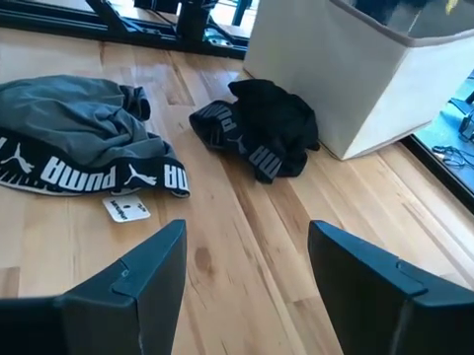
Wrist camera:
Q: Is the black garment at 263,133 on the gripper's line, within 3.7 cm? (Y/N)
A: N.
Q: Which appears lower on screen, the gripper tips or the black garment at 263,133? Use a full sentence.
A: In the image, the gripper tips appear lower than the black garment at 263,133.
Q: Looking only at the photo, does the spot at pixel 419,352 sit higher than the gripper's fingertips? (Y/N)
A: N.
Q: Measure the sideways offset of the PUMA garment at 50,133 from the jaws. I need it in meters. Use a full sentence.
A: Compared with the fingertips, the PUMA garment at 50,133 sits off to the side by 0.183 m left.
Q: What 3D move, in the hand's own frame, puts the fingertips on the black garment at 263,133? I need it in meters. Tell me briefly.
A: It's 0.043 m right, 0.040 m down and 0.337 m forward.
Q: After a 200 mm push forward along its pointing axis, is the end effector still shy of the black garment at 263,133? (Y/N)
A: Y.
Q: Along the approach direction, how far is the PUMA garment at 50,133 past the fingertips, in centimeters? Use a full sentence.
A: The forward distance from the fingertips along the tool axis to the PUMA garment at 50,133 is 21.6 cm.
